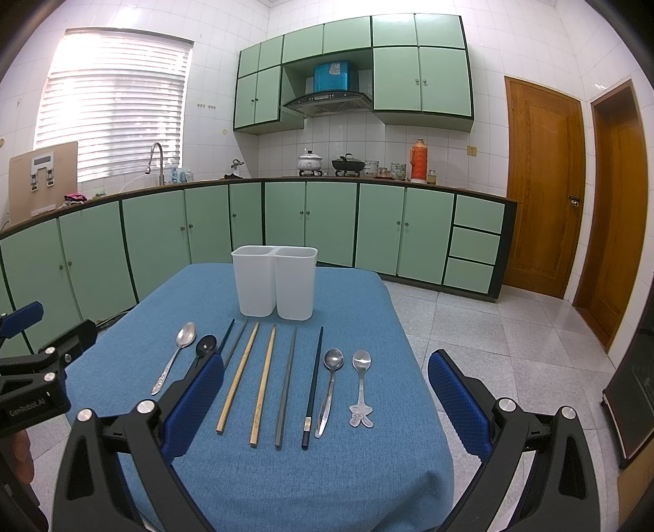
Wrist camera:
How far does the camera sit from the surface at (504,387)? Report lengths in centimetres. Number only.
86.1

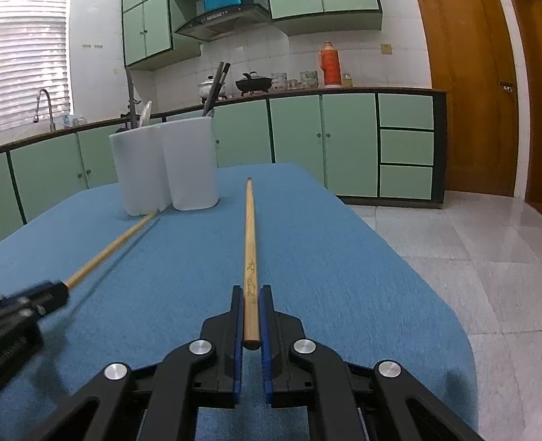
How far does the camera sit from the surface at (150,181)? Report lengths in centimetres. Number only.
35.7

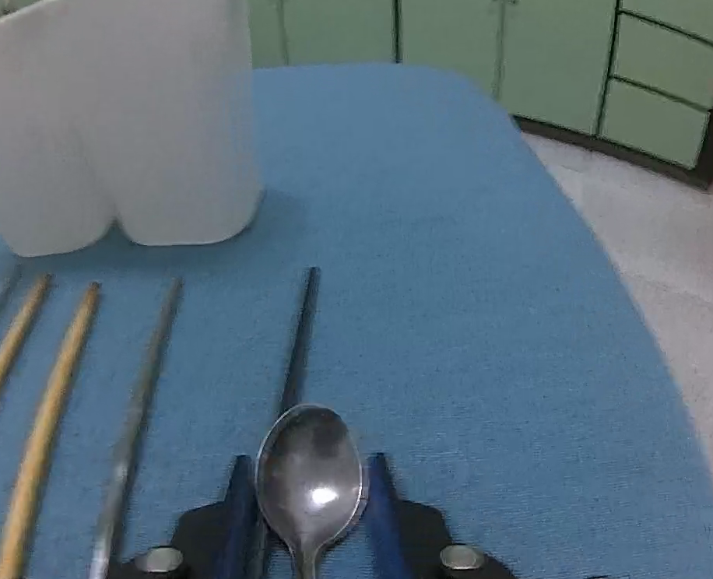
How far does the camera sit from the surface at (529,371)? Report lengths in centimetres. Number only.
15.3

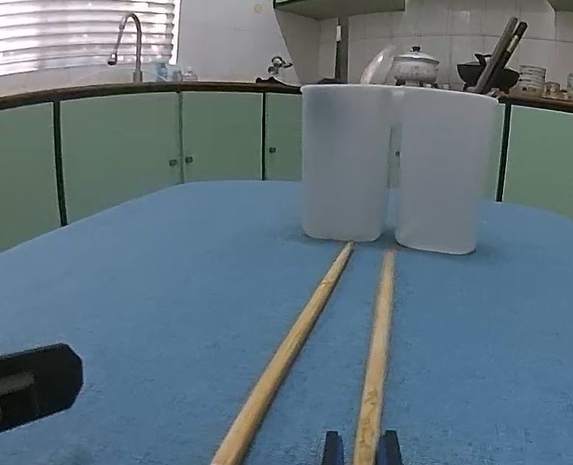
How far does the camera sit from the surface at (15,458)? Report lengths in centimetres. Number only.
11.7

